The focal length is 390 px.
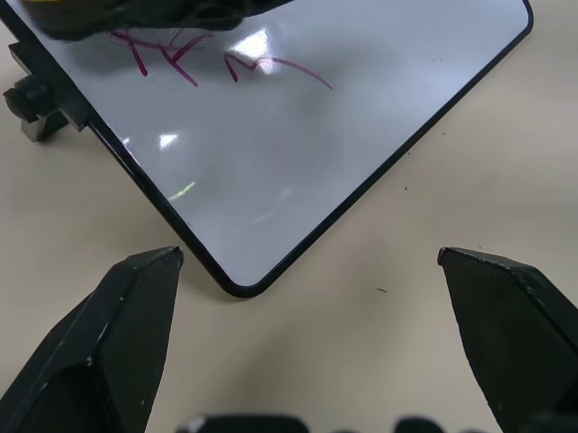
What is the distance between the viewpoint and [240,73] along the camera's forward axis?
158mm

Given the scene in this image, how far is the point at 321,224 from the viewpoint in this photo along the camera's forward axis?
0.162 metres

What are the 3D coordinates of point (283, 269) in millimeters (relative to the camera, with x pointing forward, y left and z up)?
(151, 2, -21)

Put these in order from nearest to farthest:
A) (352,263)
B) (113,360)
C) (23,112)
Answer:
(113,360), (23,112), (352,263)

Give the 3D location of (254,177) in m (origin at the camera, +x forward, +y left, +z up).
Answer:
(0.152, 0.013, 0.015)

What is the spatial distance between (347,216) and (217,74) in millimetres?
78

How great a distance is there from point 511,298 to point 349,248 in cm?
8.8

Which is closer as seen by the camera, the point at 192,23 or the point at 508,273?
the point at 508,273

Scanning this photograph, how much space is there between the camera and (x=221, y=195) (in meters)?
0.145

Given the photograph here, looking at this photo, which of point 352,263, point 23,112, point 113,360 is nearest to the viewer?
point 113,360

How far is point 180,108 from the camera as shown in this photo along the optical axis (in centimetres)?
14.4

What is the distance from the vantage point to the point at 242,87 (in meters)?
0.157

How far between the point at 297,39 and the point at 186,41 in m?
0.049

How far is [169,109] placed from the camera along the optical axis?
0.142m

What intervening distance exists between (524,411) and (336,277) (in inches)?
3.45

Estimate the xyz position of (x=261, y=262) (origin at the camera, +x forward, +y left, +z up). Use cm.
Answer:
(14.7, 1.0, -1.7)

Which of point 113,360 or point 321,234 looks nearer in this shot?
point 113,360

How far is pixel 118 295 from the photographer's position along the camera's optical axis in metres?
0.067

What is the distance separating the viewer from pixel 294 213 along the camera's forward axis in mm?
157

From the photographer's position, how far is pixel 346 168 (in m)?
0.172

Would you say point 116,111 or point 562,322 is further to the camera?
point 116,111

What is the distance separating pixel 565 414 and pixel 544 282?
23mm

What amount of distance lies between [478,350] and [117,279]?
0.076m
